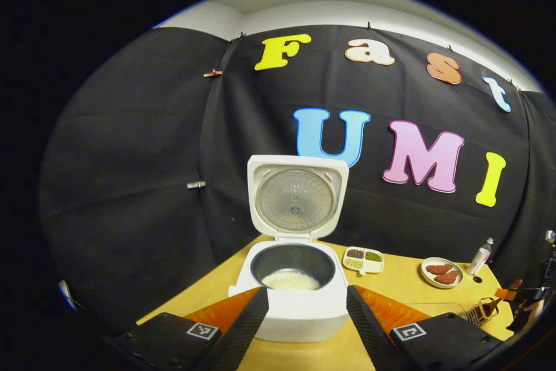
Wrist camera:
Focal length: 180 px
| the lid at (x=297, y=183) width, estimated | 241 mm |
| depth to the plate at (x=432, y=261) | 605 mm |
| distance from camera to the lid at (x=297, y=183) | 442 mm |
